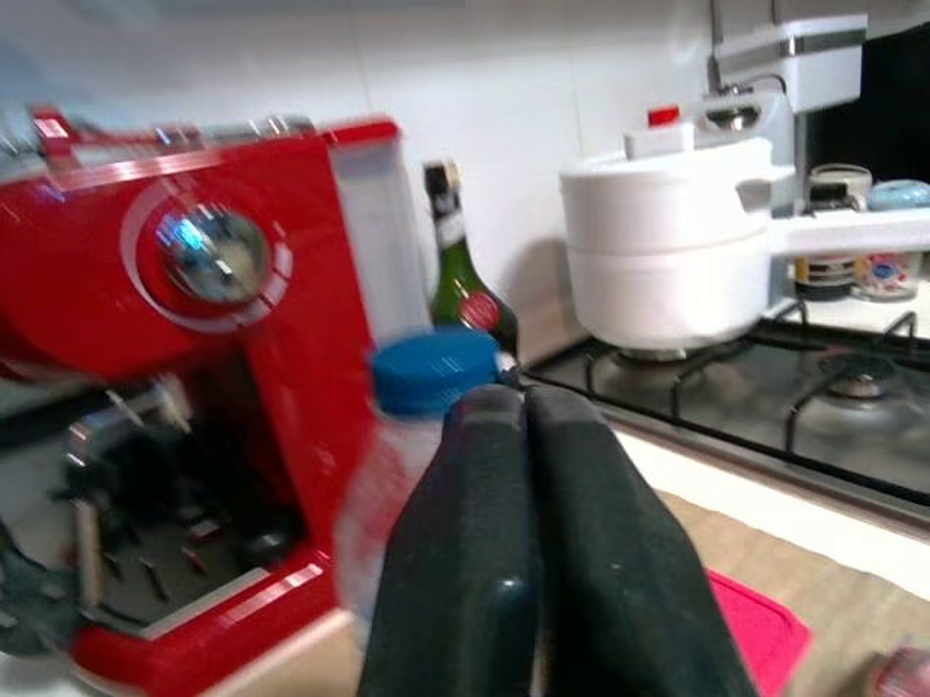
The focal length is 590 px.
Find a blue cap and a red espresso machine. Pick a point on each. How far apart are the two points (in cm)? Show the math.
Blue cap: pixel (425, 371), depth ≈ 12.6 cm
Red espresso machine: pixel (179, 275), depth ≈ 26.8 cm
Gap across the image ≈ 12.9 cm
Depth gap = 26.8 − 12.6 = 14.2 cm
Straight-line distance = √(gap across the image² + depth gap²) = √(12.9² + 14.2²) = 19.2 cm
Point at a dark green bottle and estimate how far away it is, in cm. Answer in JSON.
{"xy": [462, 301], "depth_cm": 53.4}
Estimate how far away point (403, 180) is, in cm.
35.9
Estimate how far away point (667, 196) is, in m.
0.486
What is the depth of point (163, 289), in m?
0.267
